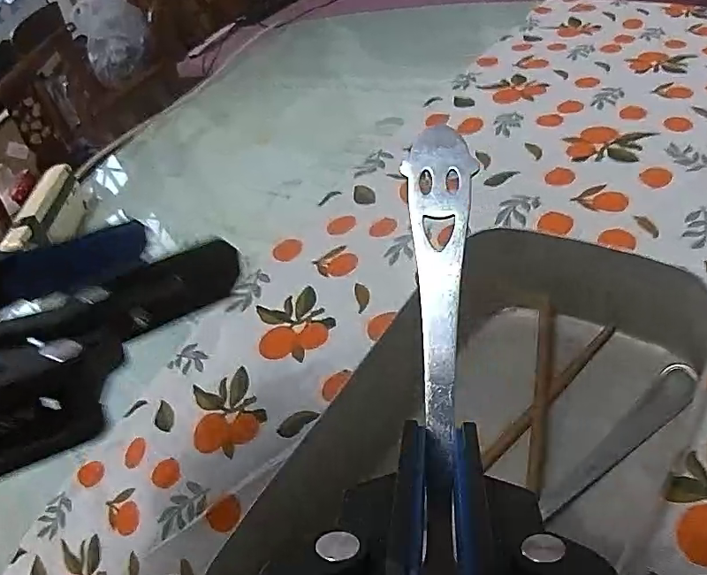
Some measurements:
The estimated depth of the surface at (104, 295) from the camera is 5 in.
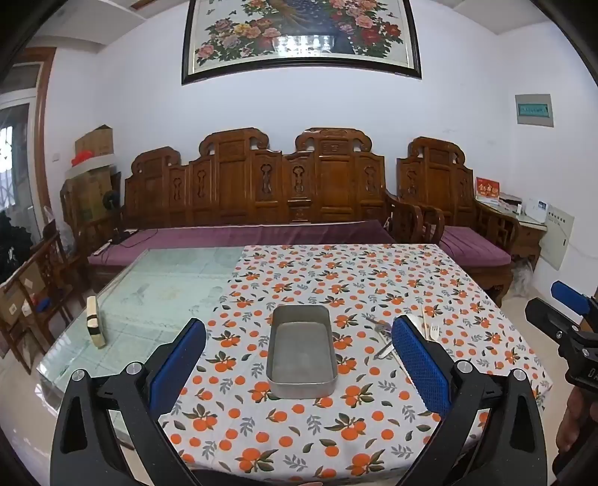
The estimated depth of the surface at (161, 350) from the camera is 3 in.
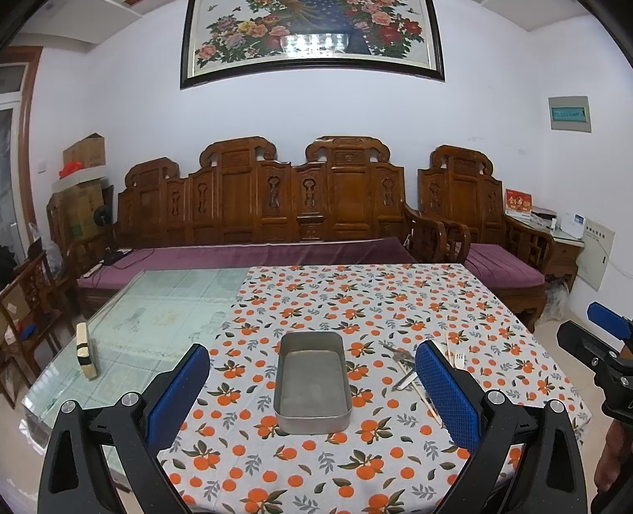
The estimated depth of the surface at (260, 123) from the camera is 57 in.
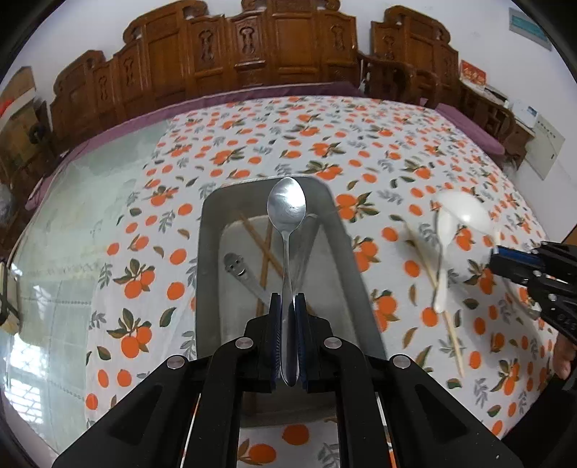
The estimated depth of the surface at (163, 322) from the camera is 7 in.
